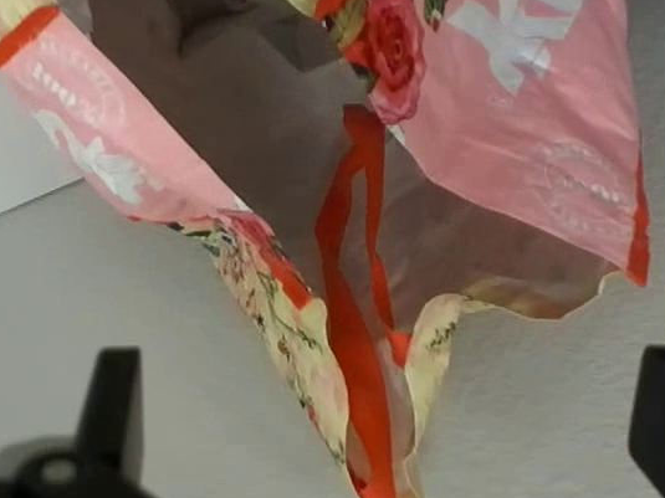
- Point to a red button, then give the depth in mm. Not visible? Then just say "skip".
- skip
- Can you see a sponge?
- No.
